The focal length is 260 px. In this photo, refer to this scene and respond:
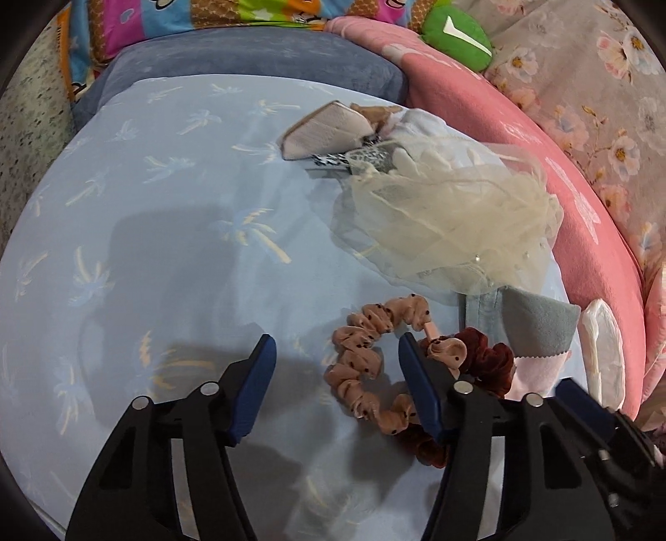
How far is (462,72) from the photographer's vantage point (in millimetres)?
561

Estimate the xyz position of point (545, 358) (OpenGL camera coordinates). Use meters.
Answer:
(0.141, -0.059, -0.126)

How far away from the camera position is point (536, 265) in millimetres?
162

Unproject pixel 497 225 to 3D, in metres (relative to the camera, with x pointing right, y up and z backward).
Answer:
(0.109, 0.032, -0.149)

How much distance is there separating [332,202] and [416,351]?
127 mm

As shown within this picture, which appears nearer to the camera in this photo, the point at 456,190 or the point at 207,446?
the point at 207,446

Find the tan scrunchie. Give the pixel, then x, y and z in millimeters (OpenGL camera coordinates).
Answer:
(366, 362), at (14, -46, -124)

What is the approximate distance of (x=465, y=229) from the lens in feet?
0.489

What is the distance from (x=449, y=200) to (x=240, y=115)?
0.705 feet

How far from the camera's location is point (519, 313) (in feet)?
0.480

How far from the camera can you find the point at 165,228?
138 mm

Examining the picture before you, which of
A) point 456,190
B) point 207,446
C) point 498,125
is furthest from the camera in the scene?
point 498,125

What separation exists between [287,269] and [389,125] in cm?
18.6

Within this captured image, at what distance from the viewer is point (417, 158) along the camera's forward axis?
0.176 meters

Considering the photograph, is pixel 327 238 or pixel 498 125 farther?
pixel 498 125

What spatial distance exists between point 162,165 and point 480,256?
9.86 inches

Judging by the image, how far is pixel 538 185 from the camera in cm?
14.5

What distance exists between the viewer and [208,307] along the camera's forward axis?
12.6 cm
